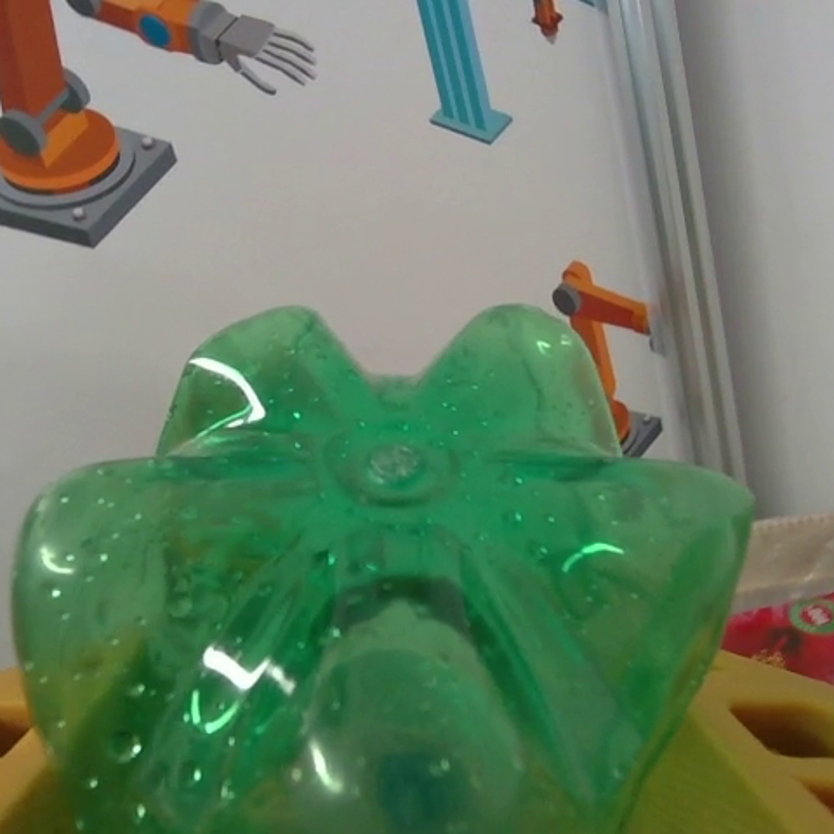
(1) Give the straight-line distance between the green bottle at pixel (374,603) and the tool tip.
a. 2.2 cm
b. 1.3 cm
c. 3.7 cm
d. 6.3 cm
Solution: c
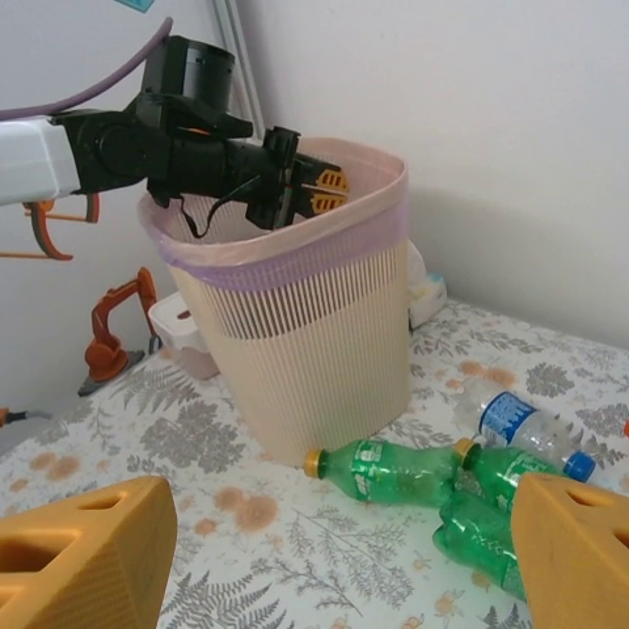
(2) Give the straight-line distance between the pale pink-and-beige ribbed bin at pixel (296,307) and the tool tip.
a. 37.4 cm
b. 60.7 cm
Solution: a
